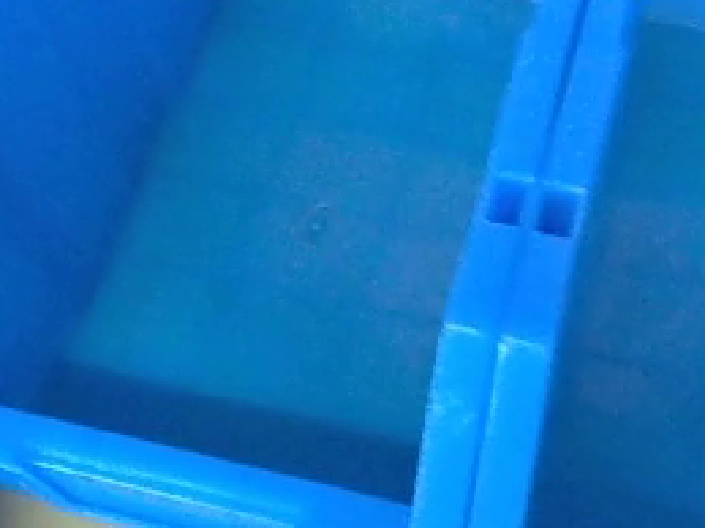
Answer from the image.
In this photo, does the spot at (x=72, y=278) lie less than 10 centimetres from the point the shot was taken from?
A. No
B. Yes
A
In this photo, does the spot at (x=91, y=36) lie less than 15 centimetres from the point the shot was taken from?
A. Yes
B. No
B
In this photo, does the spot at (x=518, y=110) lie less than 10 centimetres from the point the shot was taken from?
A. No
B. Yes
A
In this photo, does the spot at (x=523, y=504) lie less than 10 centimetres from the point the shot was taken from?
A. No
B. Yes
A
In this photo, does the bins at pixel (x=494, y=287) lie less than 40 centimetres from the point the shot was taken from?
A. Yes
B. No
A
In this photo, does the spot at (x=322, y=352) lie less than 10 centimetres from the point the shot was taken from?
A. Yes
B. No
B
